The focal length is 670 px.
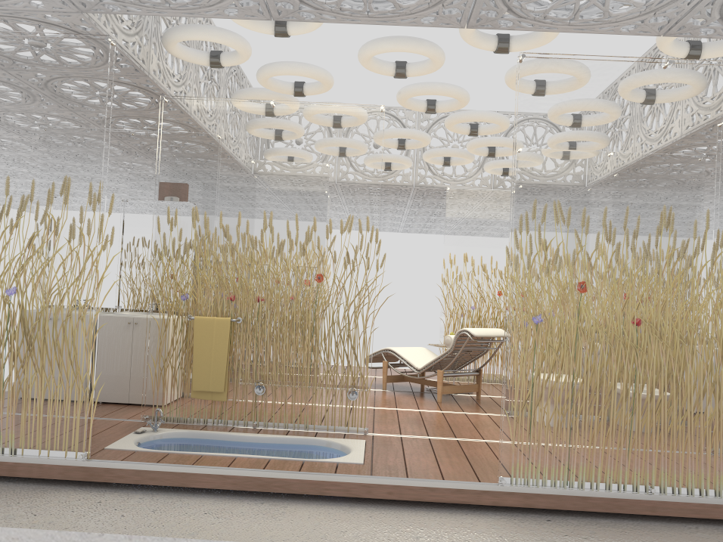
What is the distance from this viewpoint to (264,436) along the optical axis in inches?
197

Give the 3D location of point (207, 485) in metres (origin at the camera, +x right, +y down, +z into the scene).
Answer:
(-0.93, 1.30, 4.03)

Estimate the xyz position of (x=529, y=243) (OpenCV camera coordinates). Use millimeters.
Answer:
(1007, -167, 4017)

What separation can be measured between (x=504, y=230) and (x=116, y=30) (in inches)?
224

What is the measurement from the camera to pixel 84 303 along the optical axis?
4.07m

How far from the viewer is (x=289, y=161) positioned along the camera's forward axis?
5337 millimetres

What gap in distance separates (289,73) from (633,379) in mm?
3799

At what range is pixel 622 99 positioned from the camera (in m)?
4.03

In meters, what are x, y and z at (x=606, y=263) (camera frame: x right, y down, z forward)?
(1.46, -0.04, 4.00)

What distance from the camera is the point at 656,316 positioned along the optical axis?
398 cm

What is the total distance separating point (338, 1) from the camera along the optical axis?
391cm

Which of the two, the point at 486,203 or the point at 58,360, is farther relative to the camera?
the point at 486,203

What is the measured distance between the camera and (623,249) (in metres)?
4.00

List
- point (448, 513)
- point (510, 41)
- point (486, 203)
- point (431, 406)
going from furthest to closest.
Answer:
1. point (486, 203)
2. point (431, 406)
3. point (510, 41)
4. point (448, 513)

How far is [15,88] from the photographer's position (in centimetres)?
413

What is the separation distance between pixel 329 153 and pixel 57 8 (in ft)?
6.92

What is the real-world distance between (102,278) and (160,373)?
1.41 m

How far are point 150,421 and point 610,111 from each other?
3787 millimetres

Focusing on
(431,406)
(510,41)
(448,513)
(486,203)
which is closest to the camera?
(448,513)

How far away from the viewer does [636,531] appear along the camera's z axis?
12.5ft

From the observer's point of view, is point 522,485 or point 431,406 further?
point 431,406

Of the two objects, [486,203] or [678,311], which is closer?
[678,311]

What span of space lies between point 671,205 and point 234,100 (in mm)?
3317
